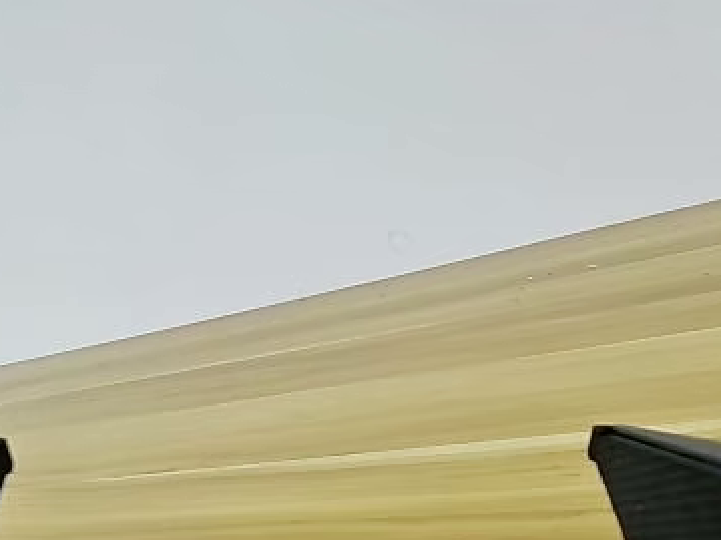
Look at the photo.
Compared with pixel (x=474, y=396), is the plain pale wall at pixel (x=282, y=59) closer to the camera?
no
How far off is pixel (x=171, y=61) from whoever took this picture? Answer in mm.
645 mm
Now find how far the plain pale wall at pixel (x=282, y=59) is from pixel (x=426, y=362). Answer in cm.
33.8 cm
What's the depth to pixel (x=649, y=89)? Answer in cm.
57.5 cm
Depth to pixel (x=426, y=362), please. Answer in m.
0.446 m
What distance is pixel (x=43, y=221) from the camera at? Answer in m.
0.731 m
